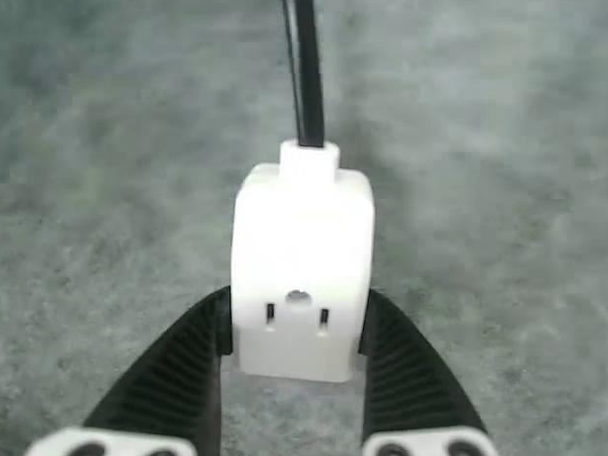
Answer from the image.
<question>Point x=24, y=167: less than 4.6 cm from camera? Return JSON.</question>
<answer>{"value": false}</answer>
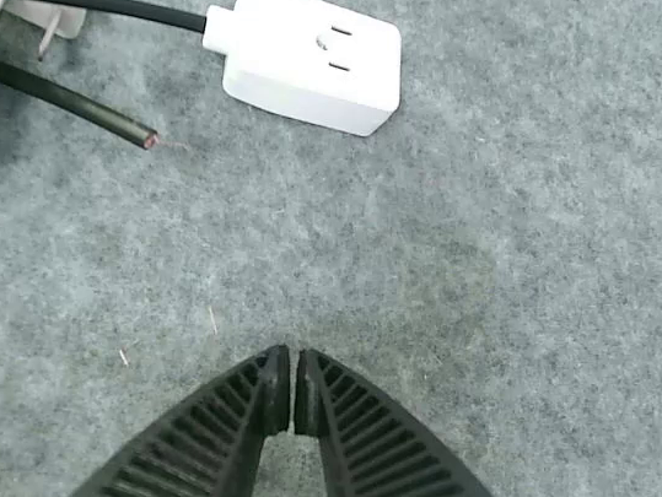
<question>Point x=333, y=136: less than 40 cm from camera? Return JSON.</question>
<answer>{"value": true}</answer>
